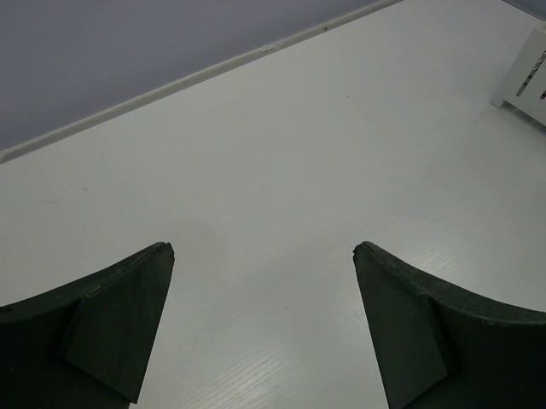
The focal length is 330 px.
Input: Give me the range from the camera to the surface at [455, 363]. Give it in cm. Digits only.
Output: 7
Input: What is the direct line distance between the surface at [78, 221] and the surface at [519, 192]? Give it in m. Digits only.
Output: 0.64
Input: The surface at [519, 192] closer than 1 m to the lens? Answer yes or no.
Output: yes
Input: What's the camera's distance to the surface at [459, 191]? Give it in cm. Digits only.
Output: 47
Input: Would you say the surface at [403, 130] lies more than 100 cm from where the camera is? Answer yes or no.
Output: no
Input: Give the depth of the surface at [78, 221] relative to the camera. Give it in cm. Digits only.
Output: 49
